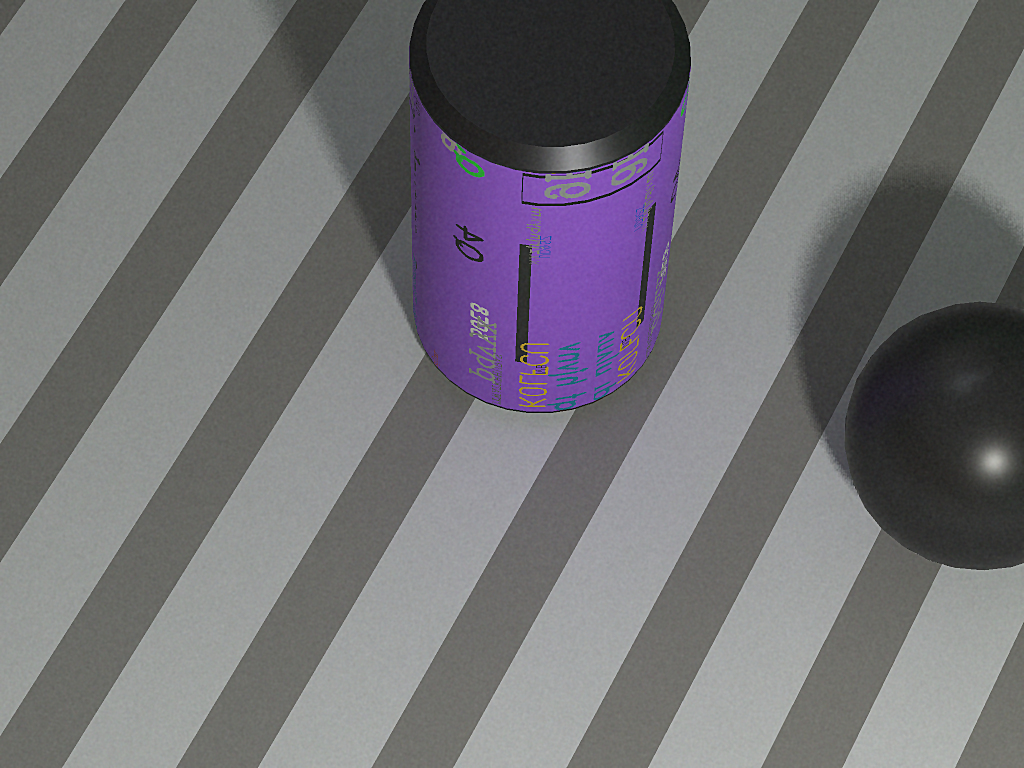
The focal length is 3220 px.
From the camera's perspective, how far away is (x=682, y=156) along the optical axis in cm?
88.1

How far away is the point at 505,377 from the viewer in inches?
32.33

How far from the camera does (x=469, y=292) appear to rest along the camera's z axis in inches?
31.22

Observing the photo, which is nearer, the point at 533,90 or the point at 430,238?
the point at 533,90

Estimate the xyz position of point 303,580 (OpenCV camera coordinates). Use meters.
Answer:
(-0.053, 0.050, 0.815)

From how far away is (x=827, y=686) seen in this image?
803 mm

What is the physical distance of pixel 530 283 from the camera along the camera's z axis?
779 mm

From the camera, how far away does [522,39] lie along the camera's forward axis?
0.749 m

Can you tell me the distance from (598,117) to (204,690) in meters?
0.178

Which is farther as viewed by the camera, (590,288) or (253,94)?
(253,94)

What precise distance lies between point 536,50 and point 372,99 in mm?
147

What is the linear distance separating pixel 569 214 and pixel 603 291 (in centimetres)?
4.1

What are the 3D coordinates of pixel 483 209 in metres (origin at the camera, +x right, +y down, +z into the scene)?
(-0.007, -0.041, 0.757)

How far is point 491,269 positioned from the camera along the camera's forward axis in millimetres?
778

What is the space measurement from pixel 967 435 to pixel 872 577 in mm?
64

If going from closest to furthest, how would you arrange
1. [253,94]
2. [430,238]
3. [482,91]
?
[482,91], [430,238], [253,94]

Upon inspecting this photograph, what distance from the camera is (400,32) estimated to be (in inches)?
35.41

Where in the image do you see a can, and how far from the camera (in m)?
[544,191], 0.743 m
